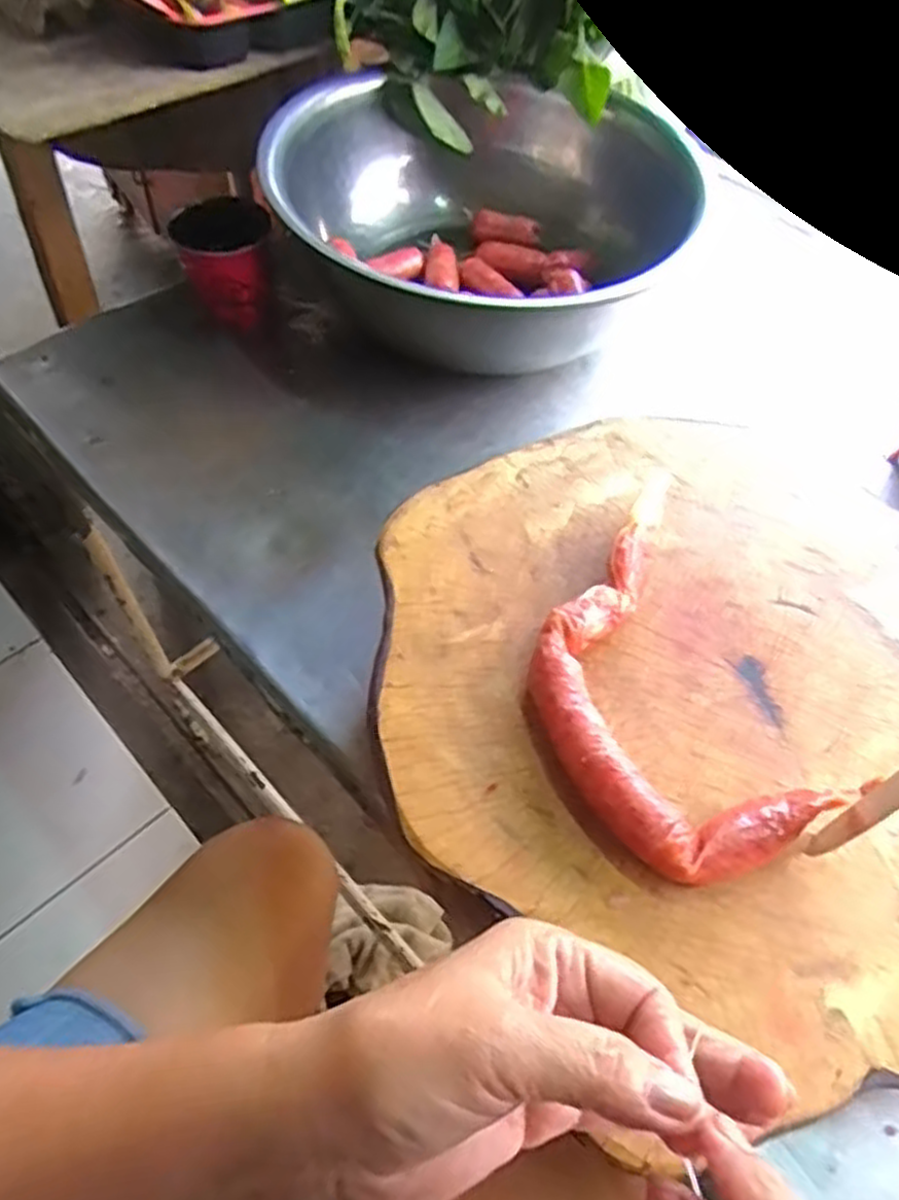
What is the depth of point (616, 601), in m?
0.39
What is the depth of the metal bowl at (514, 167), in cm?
70.4
